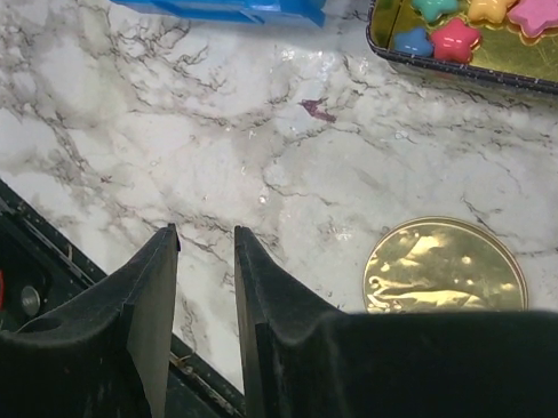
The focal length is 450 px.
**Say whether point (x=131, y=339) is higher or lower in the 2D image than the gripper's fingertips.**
Point (x=131, y=339) is lower in the 2D image.

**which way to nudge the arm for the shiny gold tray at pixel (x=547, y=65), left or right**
In this image, the shiny gold tray at pixel (x=547, y=65) sits on the gripper's right.

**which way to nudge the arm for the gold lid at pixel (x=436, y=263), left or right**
In this image, the gold lid at pixel (x=436, y=263) sits on the gripper's right.

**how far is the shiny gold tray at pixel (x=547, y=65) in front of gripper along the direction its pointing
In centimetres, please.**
The forward offset of the shiny gold tray at pixel (x=547, y=65) from the gripper's fingertips along the gripper's pointing direction is 10.6 centimetres.

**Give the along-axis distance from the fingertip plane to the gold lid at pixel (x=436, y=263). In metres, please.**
For the fingertips to be even with the gold lid at pixel (x=436, y=263), the arm must advance 0.042 metres.

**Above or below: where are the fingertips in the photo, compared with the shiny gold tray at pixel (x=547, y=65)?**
In the photo, the fingertips are below the shiny gold tray at pixel (x=547, y=65).

